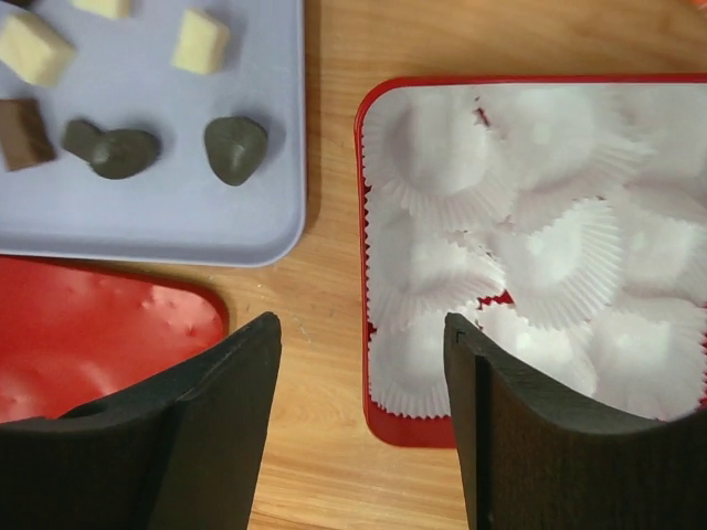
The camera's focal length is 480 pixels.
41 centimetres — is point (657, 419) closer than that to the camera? yep
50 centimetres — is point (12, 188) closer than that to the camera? yep
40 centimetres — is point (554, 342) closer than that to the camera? yep
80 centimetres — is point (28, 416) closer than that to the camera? yep
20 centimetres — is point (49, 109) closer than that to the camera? nope
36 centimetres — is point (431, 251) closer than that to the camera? yep
